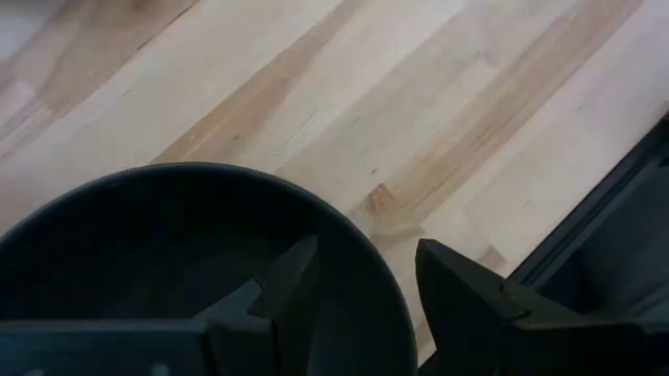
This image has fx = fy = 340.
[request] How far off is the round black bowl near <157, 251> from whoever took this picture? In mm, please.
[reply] 161 mm
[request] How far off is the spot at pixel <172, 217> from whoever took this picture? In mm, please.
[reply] 158 mm
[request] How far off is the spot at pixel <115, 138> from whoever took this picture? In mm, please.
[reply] 177 mm
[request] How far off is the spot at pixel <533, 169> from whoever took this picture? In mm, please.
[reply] 229 mm
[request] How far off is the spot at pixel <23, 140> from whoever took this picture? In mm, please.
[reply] 168 mm
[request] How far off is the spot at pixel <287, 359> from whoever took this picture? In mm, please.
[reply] 67 mm
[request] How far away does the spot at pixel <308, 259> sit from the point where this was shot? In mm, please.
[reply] 87 mm
